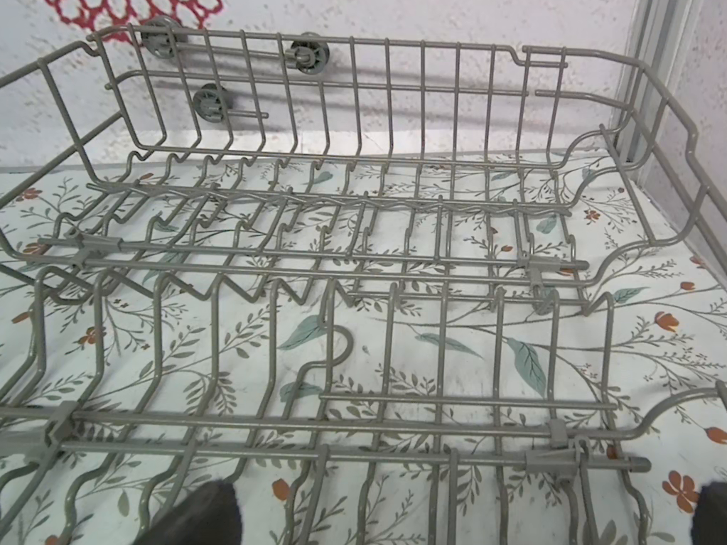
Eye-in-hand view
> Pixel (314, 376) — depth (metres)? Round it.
0.27 m.
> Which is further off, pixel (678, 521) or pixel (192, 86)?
Pixel (192, 86).
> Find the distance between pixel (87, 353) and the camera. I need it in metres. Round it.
0.30 m.
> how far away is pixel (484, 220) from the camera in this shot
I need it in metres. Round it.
0.36 m.
